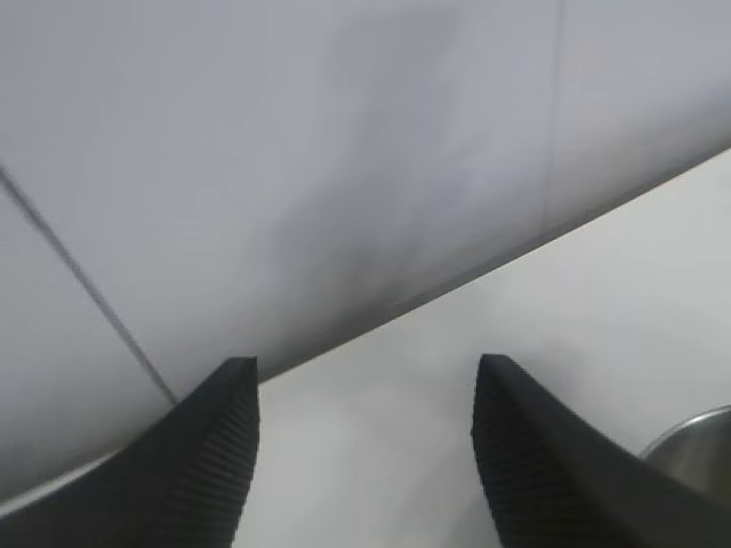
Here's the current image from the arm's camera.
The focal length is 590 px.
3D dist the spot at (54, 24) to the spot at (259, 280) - 232 mm.
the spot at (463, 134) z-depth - 477 mm.
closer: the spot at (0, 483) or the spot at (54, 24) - The spot at (54, 24).
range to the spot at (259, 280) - 478 mm.
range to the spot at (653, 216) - 504 mm.
